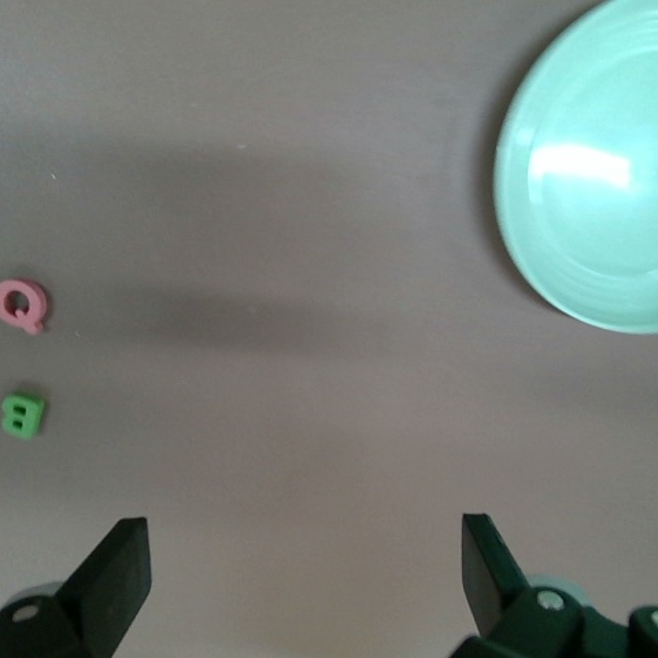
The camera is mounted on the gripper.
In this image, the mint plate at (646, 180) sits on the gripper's right.
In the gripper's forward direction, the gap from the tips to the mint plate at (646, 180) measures 179 mm.
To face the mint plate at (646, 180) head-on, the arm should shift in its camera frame up.
